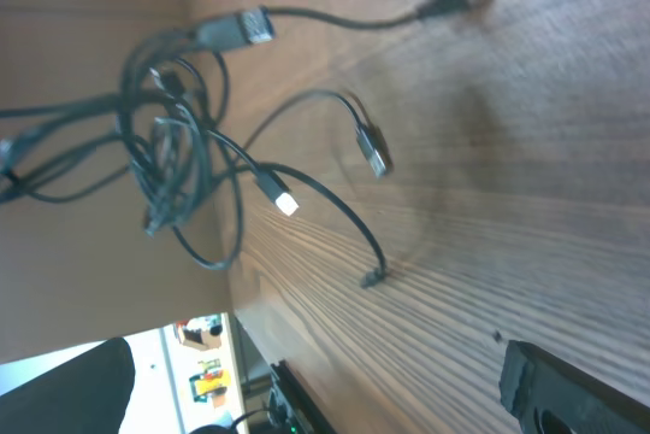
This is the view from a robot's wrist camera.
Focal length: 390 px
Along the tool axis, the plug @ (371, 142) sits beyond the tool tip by 17.2 cm.
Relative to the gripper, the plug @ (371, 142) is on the right.
